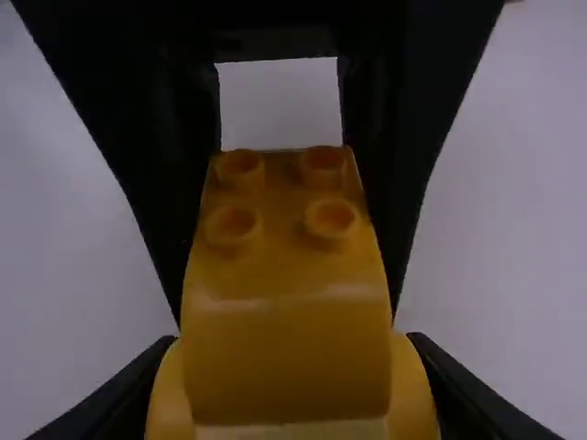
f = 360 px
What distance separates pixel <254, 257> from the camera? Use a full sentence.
From where the picture was taken, pixel <254, 257> is about 6.6 cm away.
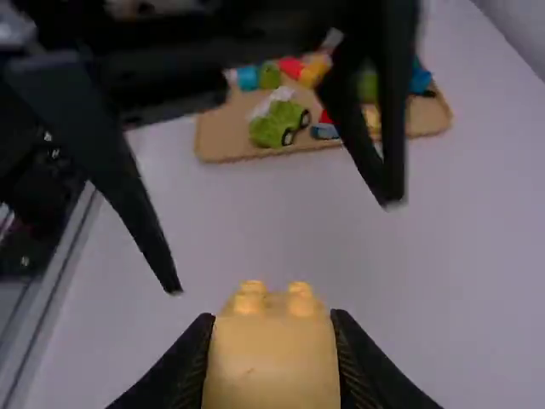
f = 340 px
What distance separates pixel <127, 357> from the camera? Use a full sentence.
From where the picture was taken, pixel <127, 357> is about 34.4 cm away.
